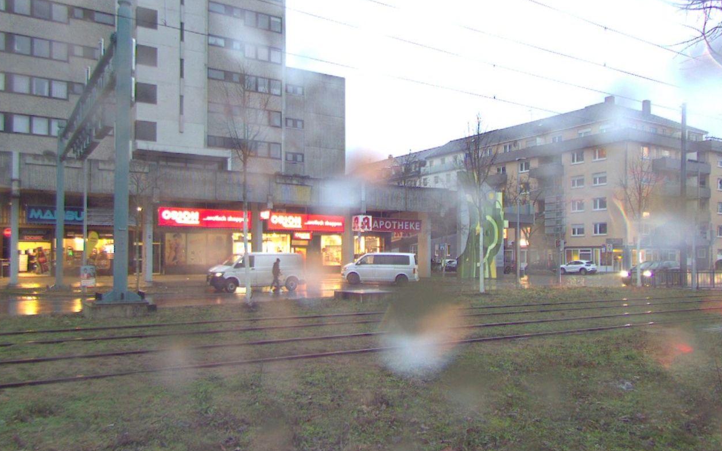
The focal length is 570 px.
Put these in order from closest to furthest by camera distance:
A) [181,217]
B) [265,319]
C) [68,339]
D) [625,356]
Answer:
[625,356] → [68,339] → [265,319] → [181,217]

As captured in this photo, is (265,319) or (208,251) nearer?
(265,319)

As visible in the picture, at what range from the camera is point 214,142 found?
47620mm

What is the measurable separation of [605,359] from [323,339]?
399 centimetres

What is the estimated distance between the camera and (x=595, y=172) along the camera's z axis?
220 feet

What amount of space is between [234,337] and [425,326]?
3.45 metres

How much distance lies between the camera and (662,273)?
29.5m

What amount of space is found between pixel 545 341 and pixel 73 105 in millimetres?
18733

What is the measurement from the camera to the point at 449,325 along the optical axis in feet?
35.1

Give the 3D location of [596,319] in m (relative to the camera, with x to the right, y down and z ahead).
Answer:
(4.98, 1.93, 12.27)

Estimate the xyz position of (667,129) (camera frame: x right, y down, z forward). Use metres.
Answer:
(36.99, -11.15, 71.37)

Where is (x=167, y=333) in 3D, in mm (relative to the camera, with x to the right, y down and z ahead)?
(-3294, 1767, 9373)

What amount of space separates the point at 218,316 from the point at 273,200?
103ft

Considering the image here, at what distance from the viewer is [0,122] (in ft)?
128

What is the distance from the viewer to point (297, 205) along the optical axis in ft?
148

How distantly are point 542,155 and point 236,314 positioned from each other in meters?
68.1

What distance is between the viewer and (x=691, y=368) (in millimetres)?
7146

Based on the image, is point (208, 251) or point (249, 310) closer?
point (249, 310)

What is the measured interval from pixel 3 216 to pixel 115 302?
88.1ft

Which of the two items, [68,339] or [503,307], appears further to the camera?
[503,307]

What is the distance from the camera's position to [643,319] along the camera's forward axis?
39.4 feet

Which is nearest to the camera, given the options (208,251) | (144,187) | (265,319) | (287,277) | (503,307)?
(265,319)

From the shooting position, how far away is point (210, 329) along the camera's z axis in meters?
9.84
